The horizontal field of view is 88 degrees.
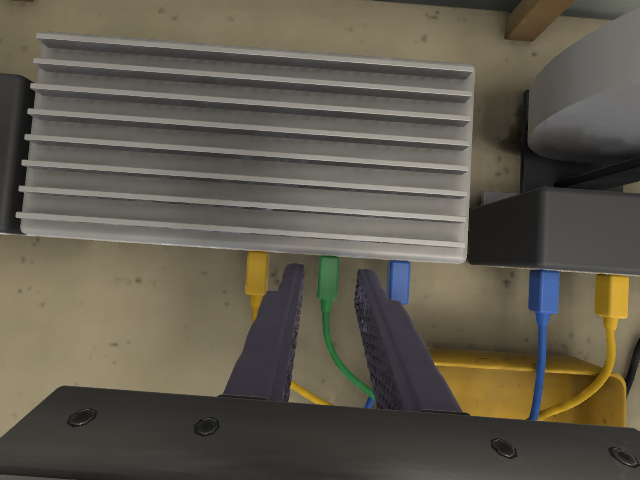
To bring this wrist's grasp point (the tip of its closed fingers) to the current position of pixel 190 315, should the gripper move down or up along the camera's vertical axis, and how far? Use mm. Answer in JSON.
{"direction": "down", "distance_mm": 30}

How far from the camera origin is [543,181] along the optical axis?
260 mm

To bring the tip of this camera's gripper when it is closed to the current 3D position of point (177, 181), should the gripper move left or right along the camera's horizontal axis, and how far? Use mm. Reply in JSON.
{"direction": "left", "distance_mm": 80}

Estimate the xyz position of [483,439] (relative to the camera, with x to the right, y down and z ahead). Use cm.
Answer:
(3.3, 4.0, 6.8)

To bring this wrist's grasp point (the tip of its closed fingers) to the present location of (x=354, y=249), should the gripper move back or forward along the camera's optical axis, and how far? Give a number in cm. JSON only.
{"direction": "back", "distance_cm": 3.2}

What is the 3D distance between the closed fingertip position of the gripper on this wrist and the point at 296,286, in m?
0.043

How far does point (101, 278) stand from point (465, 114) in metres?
0.273

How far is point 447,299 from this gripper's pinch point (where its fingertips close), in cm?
10.8

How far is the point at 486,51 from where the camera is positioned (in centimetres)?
27.0

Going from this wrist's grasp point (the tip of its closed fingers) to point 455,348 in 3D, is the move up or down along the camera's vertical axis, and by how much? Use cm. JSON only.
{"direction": "down", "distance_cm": 5.6}

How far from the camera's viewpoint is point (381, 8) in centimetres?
27.0

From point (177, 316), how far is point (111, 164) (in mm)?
126

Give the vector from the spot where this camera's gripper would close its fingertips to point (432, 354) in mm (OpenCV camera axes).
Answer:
(72, 52, 26)

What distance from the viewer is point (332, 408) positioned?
7.2cm

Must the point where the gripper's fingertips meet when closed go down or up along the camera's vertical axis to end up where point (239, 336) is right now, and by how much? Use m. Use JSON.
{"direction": "down", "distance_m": 0.046}

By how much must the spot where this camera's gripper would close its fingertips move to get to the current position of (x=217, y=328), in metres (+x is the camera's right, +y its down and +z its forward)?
(-0.084, 0.040, 0.047)

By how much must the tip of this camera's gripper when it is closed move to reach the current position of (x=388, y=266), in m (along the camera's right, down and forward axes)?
(0.039, -0.010, 0.013)

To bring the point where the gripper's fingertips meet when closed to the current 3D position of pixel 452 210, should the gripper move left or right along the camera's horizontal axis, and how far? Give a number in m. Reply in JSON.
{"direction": "right", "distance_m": 0.064}

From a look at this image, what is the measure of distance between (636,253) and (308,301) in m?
0.198

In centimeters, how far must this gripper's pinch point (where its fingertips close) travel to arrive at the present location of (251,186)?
7.7
